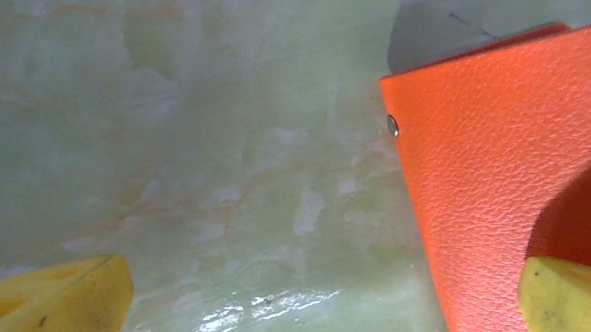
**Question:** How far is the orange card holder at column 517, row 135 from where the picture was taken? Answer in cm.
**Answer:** 8.6 centimeters

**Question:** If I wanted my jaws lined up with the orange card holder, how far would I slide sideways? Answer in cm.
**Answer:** 4.3 centimeters right

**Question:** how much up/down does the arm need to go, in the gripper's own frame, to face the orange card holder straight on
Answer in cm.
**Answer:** 2.9 centimeters up

